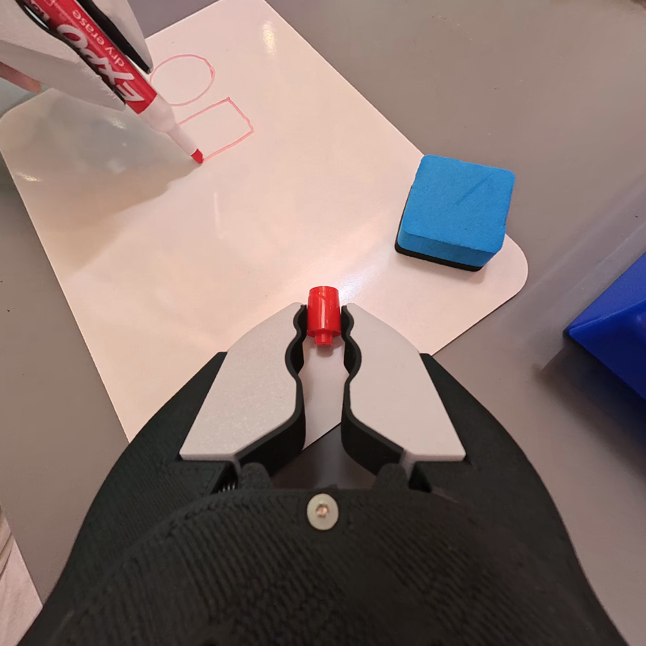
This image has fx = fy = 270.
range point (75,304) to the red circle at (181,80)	180 mm
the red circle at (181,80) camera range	203 mm
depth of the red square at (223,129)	188 mm
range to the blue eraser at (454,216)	136 mm
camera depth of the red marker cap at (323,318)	128 mm
